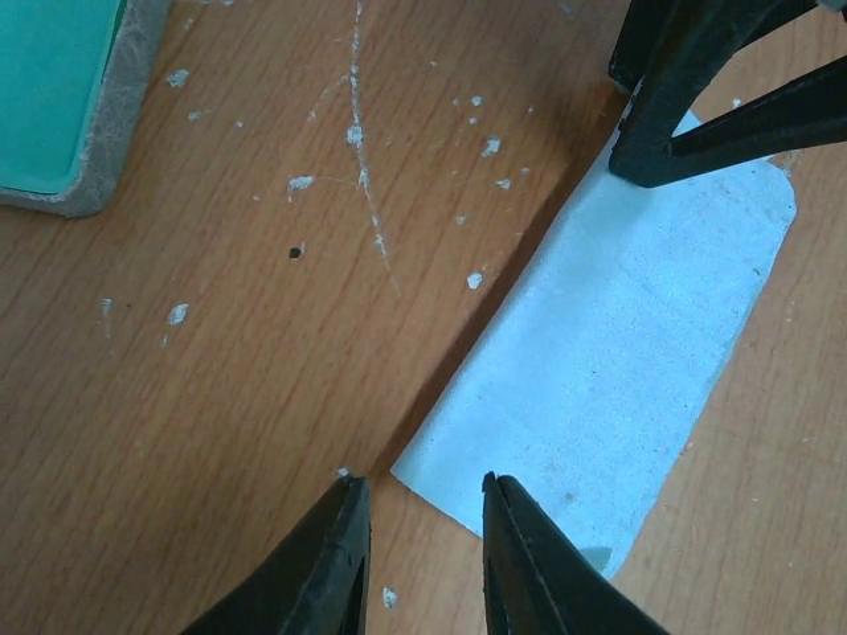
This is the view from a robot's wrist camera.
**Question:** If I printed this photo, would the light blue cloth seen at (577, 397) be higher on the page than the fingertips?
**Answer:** Yes.

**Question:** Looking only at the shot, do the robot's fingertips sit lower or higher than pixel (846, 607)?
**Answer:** Higher.

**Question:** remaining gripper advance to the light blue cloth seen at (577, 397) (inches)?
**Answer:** 2.0 in.

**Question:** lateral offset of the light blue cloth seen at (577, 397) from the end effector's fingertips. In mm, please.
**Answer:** 42 mm to the right.

